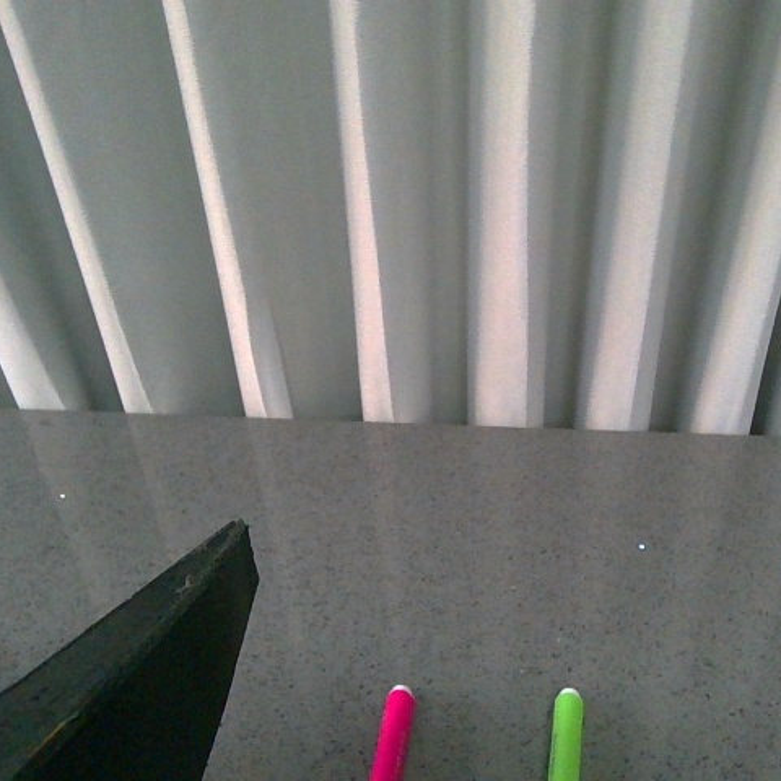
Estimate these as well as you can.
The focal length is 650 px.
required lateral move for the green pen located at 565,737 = right
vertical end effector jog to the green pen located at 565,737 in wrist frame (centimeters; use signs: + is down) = 26
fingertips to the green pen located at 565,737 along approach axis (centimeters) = 13
